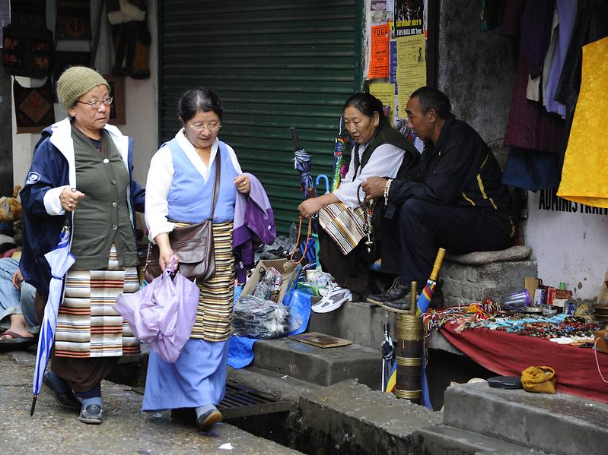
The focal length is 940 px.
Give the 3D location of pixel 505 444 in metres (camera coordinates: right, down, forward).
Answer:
(0.99, 1.06, 4.60)

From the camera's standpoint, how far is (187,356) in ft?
16.1

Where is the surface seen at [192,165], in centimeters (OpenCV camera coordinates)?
(-59, -33, 495)

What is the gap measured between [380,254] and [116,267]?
214 cm

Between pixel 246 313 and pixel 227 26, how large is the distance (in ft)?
11.3

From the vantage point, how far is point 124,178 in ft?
16.8

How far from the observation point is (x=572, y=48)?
5826 millimetres

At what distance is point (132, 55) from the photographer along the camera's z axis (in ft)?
32.5

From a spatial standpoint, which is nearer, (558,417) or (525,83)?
(558,417)

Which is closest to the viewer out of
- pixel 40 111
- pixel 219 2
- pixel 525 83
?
pixel 525 83

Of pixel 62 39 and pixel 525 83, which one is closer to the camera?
pixel 525 83

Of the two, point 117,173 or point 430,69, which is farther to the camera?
point 430,69

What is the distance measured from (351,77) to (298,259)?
1.55 metres

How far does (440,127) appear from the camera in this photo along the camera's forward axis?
6389 millimetres

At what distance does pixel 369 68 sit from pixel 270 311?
2.12 metres

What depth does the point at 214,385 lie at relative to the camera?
4972 millimetres

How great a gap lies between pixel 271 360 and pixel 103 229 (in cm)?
191

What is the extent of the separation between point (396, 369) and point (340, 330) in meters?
0.87

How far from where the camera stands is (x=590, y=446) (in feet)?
14.0

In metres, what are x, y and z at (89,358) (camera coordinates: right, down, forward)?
(-1.14, 0.70, 5.03)

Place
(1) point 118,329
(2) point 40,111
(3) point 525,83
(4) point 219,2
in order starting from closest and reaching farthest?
(1) point 118,329 < (3) point 525,83 < (4) point 219,2 < (2) point 40,111

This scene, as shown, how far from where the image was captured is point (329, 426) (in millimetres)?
5413

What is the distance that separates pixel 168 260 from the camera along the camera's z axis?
15.6 ft
